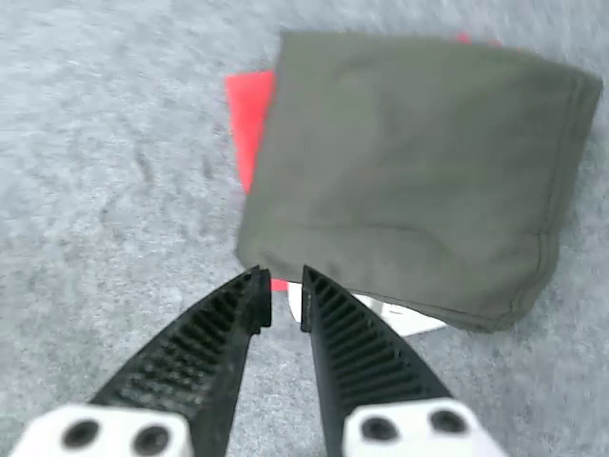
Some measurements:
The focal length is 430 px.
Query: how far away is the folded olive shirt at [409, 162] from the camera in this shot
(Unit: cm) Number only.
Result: 26.6
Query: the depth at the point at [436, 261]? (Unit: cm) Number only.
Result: 26.4
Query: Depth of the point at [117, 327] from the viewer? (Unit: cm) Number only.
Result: 31.1
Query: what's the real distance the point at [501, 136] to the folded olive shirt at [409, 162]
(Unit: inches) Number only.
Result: 2.2
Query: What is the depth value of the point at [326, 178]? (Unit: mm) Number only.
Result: 271
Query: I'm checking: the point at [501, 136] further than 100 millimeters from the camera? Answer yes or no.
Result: yes
